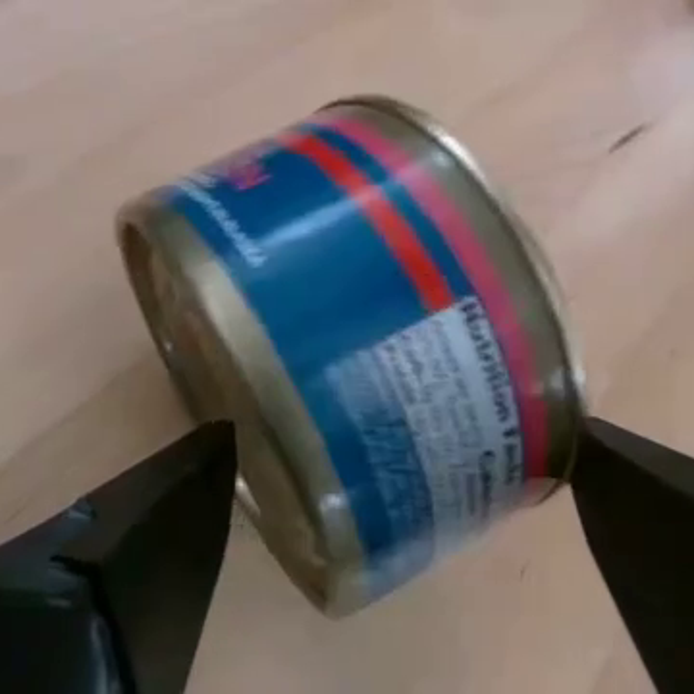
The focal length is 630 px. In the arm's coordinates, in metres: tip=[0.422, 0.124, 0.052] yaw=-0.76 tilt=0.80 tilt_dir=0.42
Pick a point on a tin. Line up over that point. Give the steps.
Tin: pixel (342, 278)
Spot straight below the gripper: (395, 453)
Gap right in the image ≈ -0.022 m
Gap up in the image ≈ 0.015 m
Image right, in the arm's axes = (cos(yaw), sin(yaw)) = (cos(-0.76), sin(-0.76)) = (0.725, -0.689)
Image up, in the arm's axes = (-sin(yaw), cos(yaw)) = (0.689, 0.725)
Move = gap right × image right + gap up × image up = -0.022 × (0.725, -0.689) + 0.015 × (0.689, 0.725) = (-0.006, 0.026) m
Goal = tip + move = (0.422, 0.124) + (-0.006, 0.026) = (0.416, 0.150) m
Length of the move = √((-0.006)² + 0.026²) = 0.027 m
Lined up to begin with (within 0.02 m)? 0.027 ≥ 0.02, so no
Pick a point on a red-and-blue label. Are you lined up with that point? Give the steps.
Red-and-blue label: pixel (332, 228)
Spot straight below the gripper: (395, 453)
Gap right in the image ≈ -0.024 m
Gap up in the image ≈ 0.023 m
Image right, in the arm's axes = (cos(yaw), sin(yaw)) = (cos(-0.76), sin(-0.76)) = (0.725, -0.689)
Image up, in the arm's axes = (-sin(yaw), cos(yaw)) = (0.689, 0.725)
Move = gap right × image right + gap up × image up = -0.024 × (0.725, -0.689) + 0.023 × (0.689, 0.725) = (-0.002, 0.033) m
Goal = tip + move = (0.422, 0.124) + (-0.002, 0.033) = (0.420, 0.157) m
Length of the move = √((-0.002)² + 0.033²) = 0.033 m
Lined up (within 0.02 m)? 0.033 ≥ 0.02, so no
